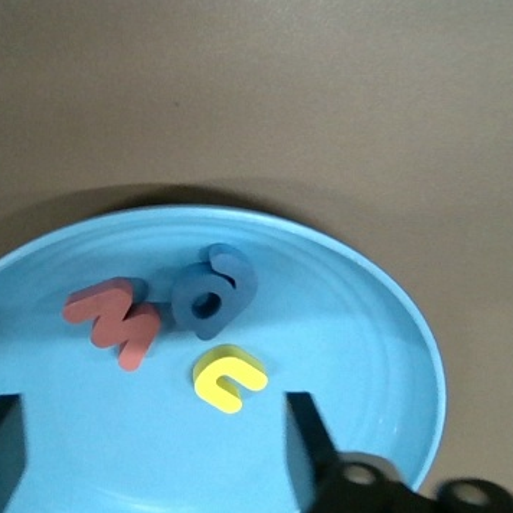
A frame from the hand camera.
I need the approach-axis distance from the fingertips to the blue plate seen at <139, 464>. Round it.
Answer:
0.06 m.
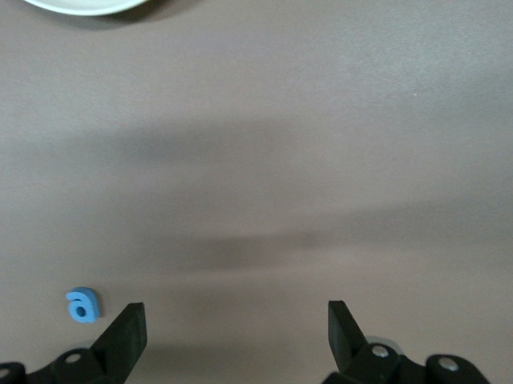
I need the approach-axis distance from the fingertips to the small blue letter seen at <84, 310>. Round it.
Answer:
0.12 m.
